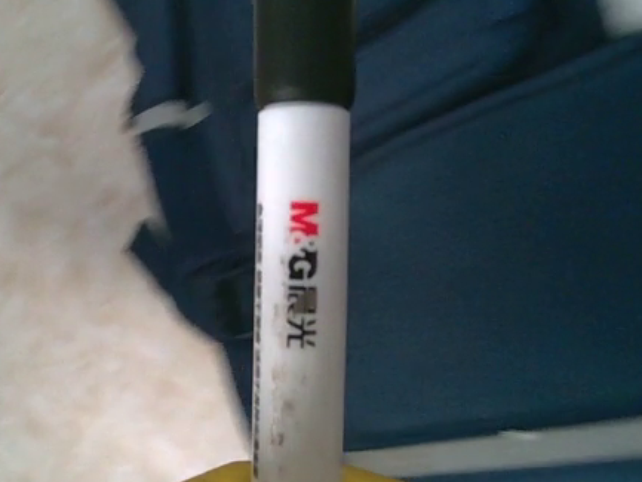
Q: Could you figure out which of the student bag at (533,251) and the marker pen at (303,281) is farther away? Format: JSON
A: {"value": "student bag"}
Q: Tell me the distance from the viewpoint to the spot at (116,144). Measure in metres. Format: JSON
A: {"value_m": 0.378}
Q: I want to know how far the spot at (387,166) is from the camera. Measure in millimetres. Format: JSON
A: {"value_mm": 206}
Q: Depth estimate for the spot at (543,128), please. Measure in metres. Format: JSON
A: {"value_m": 0.185}
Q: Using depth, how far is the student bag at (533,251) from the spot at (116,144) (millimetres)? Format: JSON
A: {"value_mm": 288}
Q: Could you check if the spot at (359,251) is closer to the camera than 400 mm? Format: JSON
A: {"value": true}
